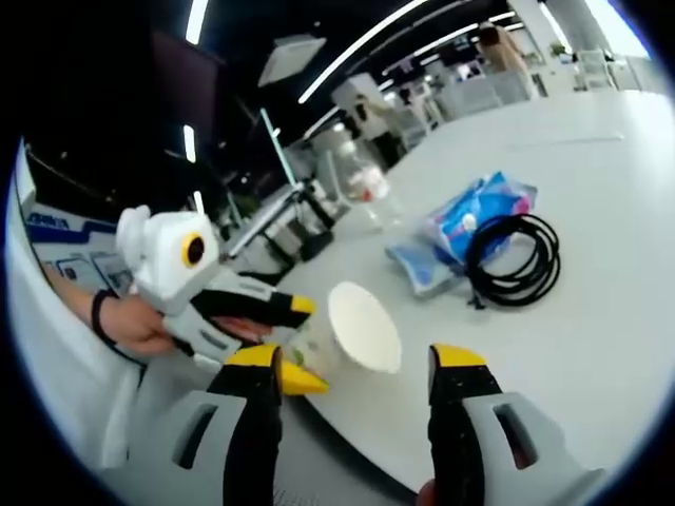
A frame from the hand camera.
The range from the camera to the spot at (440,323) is 19.4cm.
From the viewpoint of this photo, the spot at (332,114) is 353.3cm away.
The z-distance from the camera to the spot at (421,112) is 244.8cm.
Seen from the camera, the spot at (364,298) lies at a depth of 16.3cm.
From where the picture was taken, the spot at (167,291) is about 11.3cm away.
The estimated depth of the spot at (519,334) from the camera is 13.0cm.
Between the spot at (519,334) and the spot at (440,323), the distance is 8.0cm.
